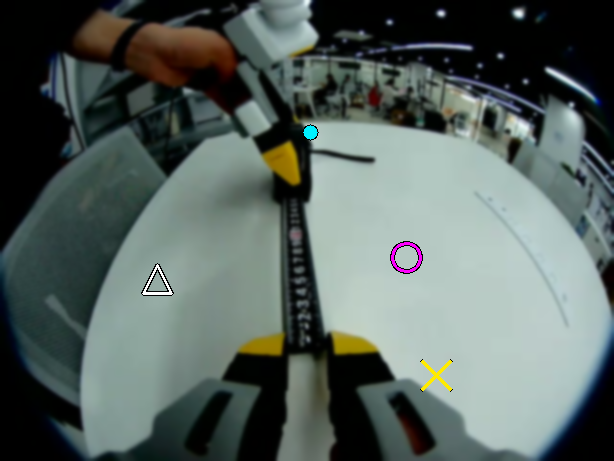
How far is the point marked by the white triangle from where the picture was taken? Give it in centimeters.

Roughly 15.9 cm

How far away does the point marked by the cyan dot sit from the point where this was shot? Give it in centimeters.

Roughly 49.1 cm

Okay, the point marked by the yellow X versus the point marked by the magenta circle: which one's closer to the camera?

The point marked by the yellow X

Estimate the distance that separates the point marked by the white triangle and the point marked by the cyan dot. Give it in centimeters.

Roughly 48.9 cm

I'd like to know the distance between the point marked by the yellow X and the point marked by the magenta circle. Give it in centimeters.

Roughly 11.1 cm

